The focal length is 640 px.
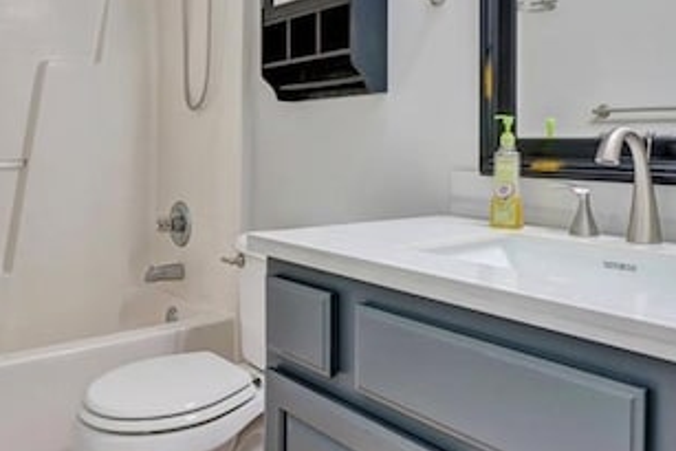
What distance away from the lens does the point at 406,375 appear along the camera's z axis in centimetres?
91

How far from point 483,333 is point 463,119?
74 cm

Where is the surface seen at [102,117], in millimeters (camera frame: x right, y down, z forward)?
(-966, -449, 2555)

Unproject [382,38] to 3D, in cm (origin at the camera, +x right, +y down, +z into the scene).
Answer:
(11, -49, 161)

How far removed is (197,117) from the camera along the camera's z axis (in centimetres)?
241

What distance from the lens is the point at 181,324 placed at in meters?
2.12

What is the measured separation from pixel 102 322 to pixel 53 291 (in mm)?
240

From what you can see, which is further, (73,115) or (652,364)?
(73,115)

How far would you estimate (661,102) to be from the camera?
3.76 ft

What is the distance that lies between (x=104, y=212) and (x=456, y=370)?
82.2 inches

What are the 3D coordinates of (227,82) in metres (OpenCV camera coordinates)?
(-0.39, -0.51, 2.20)

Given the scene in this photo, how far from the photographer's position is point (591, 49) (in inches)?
48.7

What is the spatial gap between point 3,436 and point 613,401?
1.71m

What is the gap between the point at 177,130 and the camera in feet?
8.35

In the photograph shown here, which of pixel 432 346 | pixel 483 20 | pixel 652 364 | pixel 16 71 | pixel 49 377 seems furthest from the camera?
pixel 16 71

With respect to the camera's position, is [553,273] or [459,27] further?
[459,27]

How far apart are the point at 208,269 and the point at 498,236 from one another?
139 centimetres

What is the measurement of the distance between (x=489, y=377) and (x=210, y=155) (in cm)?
173

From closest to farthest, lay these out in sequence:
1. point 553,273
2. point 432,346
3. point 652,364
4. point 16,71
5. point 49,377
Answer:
point 652,364 < point 432,346 < point 553,273 < point 49,377 < point 16,71

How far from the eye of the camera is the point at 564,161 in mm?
1263

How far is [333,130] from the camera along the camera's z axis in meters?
1.84

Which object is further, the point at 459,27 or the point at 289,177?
the point at 289,177

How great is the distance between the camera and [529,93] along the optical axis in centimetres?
133
